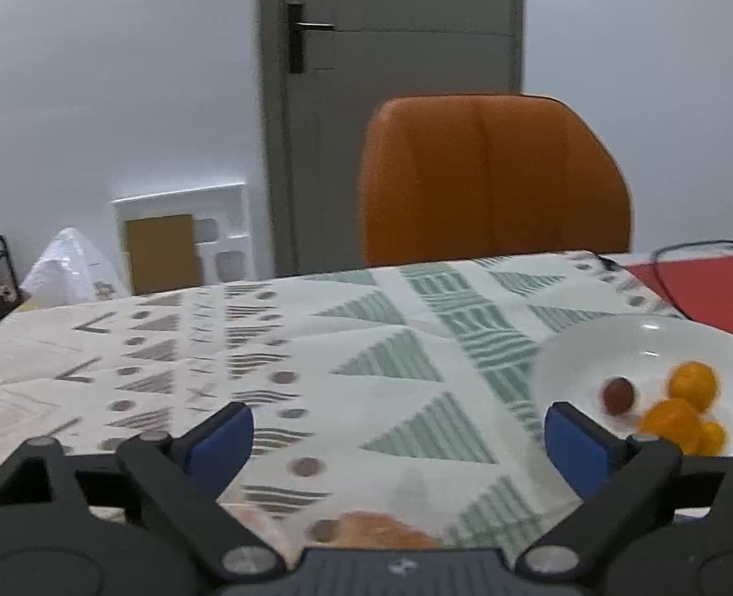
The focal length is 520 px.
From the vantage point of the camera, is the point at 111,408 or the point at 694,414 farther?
the point at 111,408

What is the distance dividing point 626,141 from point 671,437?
1133 millimetres

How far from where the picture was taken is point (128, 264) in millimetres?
1580

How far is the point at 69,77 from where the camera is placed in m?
1.347

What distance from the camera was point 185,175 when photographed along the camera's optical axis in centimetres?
157.0

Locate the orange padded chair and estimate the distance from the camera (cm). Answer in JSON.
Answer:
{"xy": [493, 180], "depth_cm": 80.0}

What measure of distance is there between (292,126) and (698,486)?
1.625 meters

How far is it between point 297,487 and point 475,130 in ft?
2.175

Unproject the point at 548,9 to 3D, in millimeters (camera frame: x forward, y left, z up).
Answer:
(1368, -559, 910)

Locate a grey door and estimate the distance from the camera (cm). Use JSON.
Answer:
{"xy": [390, 53], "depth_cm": 151.7}

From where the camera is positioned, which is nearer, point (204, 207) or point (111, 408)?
point (111, 408)

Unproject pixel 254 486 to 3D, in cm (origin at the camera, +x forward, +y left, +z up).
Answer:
(27.3, 6.4, -10.6)

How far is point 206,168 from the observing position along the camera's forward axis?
1574 millimetres

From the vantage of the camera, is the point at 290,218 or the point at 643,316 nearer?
the point at 643,316

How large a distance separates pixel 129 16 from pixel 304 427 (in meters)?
1.547

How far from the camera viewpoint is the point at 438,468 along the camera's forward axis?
0.287 metres

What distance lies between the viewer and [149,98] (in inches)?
56.72

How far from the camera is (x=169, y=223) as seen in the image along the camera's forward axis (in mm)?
1572

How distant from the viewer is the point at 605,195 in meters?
0.774
